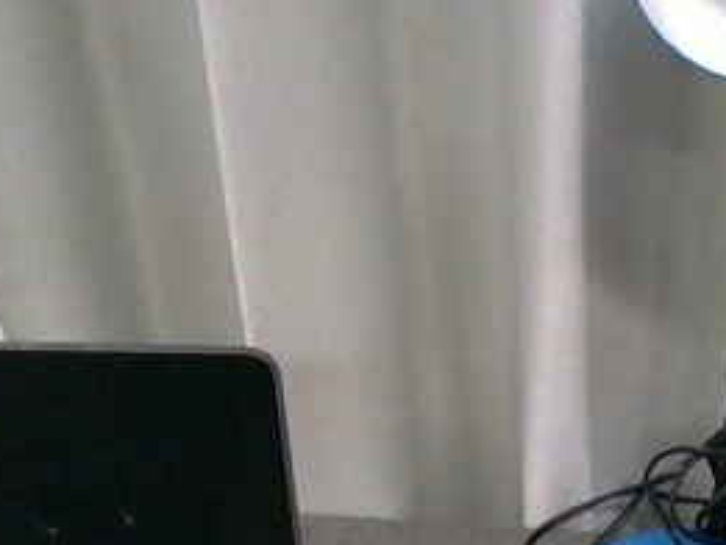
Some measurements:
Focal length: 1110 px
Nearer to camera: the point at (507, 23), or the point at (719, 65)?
the point at (719, 65)
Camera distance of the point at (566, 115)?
20.8 in
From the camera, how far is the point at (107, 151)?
25.0 in
